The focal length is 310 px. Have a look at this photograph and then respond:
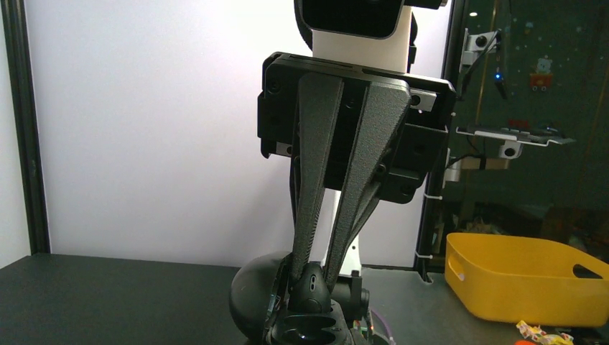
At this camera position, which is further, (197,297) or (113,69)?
(113,69)

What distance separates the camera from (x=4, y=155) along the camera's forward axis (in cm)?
72.5

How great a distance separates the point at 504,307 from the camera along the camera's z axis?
1.996ft

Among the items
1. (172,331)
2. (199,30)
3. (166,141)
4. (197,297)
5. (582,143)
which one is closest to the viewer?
(172,331)

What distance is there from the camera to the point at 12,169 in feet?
2.456

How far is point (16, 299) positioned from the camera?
0.608m

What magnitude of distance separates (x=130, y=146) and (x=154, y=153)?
2.44 inches

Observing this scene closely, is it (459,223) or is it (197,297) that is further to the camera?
(459,223)

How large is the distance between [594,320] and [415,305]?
13.33 inches

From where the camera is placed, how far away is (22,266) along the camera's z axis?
0.726 meters

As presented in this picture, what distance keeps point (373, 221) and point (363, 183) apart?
2.357ft

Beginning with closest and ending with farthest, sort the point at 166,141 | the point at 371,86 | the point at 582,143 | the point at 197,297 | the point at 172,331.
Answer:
the point at 371,86 < the point at 172,331 < the point at 197,297 < the point at 166,141 < the point at 582,143

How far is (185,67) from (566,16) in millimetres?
2547

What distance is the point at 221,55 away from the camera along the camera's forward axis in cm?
74.4

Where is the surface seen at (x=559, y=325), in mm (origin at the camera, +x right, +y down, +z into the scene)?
(505, 300, 618)

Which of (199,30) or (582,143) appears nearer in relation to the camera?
(199,30)

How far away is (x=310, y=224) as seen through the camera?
12.5 cm

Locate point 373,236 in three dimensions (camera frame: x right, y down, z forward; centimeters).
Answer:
(17.6, 16.1, 82.7)

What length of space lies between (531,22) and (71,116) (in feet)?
8.617

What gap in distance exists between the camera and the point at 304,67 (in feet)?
0.487

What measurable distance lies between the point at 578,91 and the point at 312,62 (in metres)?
2.799

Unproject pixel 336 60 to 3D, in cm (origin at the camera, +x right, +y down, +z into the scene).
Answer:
(1.4, -5.5, 15.0)

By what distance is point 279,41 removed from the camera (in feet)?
2.412
